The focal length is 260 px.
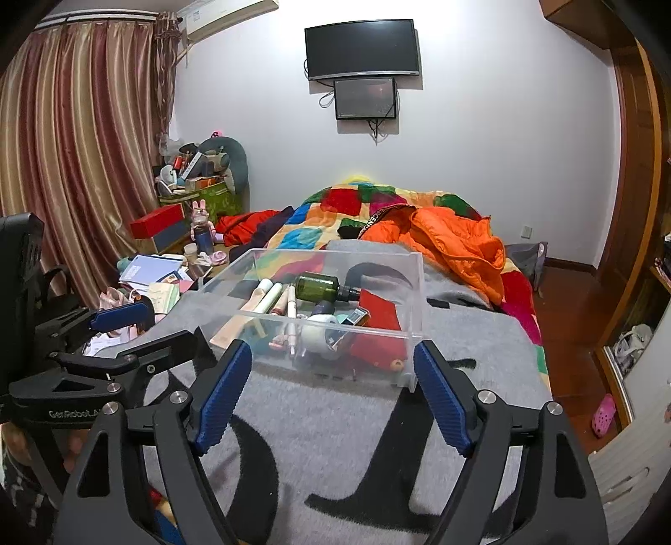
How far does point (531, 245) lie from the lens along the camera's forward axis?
1361mm

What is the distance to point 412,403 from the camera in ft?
0.71

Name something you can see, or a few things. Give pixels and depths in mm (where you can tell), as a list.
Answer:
- box [415,294]
- green bottle [317,287]: 350 mm

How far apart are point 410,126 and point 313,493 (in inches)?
72.02

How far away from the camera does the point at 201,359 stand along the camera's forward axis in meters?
0.28

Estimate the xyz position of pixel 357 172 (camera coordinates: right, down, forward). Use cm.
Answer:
(19.0, -75.2, 173.1)

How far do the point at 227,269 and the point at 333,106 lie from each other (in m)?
1.66

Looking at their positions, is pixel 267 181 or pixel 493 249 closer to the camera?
pixel 493 249

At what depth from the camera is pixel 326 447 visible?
184mm

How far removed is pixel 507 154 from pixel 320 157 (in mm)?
1352

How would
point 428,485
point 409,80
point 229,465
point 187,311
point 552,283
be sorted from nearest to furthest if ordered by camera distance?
point 428,485 < point 229,465 < point 187,311 < point 409,80 < point 552,283

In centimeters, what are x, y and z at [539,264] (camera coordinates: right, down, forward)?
(136.5, -8.9, 128.3)

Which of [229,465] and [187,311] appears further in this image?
[187,311]

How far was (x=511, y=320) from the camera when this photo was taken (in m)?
0.31

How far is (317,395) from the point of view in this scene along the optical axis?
23.7 centimetres

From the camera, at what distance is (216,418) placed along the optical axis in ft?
0.22

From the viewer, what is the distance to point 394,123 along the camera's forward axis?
146.3 centimetres

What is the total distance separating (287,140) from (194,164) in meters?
0.75
